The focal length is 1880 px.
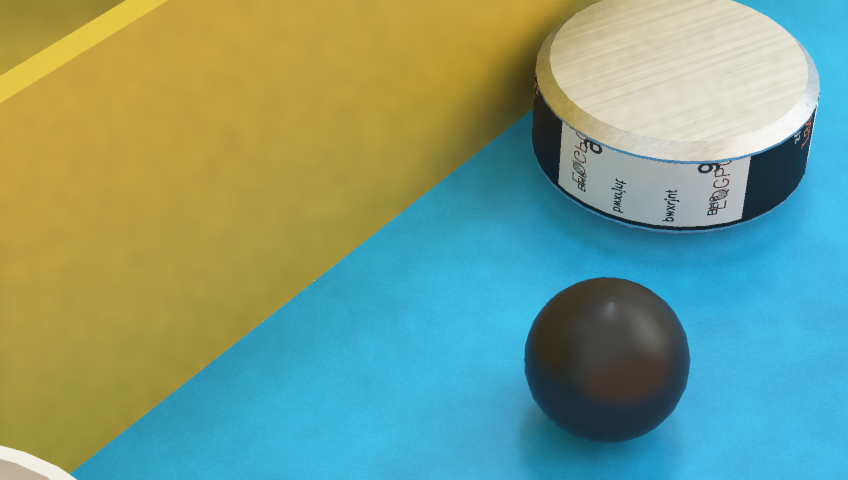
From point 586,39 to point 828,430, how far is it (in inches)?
5.73

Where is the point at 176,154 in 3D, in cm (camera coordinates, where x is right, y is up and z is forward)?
(-6.1, 2.1, 46.4)

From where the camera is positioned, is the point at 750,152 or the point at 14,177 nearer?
the point at 14,177

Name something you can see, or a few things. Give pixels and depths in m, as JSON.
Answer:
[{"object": "can", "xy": [674, 113], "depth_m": 0.544}]

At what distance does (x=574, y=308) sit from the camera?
1.555ft

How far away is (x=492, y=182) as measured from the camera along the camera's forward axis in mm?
576

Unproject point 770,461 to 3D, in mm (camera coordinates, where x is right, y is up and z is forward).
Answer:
(90, -58, 490)

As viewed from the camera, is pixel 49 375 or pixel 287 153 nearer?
pixel 49 375

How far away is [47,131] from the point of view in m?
0.422

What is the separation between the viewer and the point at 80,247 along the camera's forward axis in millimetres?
449

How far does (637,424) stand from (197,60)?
142mm

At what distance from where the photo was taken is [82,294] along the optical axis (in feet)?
1.502

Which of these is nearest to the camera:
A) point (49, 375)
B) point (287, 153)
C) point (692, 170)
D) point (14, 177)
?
point (14, 177)

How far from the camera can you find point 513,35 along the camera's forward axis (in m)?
0.573

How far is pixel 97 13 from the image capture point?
63.8cm

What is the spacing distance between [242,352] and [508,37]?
13.0 centimetres

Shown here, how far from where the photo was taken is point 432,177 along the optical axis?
1.873 ft

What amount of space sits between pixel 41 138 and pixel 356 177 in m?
0.132
